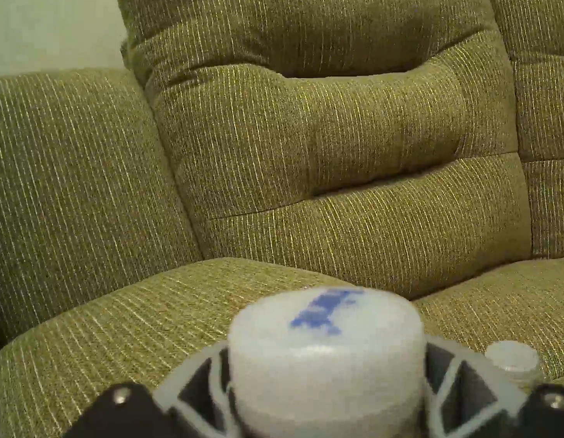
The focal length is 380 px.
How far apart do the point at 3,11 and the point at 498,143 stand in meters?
1.01

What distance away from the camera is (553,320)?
42.5 centimetres

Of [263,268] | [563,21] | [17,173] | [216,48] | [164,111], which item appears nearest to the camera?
[263,268]

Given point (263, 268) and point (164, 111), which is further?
point (164, 111)

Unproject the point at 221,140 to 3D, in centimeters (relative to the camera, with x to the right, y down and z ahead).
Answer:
(-8.8, -11.2, 55.1)

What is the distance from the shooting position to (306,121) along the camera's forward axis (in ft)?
1.90

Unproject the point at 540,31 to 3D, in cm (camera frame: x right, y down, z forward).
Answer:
(51.7, -38.8, 65.9)

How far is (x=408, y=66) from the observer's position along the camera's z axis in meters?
0.69

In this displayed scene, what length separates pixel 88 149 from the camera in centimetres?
53.9

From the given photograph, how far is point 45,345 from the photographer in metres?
0.33

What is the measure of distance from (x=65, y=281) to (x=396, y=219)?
485 millimetres

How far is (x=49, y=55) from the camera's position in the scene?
2.478 ft

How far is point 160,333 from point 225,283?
9.6cm

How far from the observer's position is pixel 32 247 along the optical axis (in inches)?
18.81

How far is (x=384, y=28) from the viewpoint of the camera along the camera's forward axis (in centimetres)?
64.2

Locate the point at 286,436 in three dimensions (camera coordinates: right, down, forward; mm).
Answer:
(0, 48, 81)

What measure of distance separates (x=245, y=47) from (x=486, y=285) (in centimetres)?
54.2

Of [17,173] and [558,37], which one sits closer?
[17,173]

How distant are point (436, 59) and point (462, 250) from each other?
371mm

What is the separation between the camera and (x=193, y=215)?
0.60 meters

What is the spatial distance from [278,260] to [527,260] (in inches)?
20.86

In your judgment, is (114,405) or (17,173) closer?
(114,405)

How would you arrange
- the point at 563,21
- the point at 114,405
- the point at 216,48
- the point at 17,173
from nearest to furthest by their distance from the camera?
the point at 114,405 → the point at 17,173 → the point at 216,48 → the point at 563,21
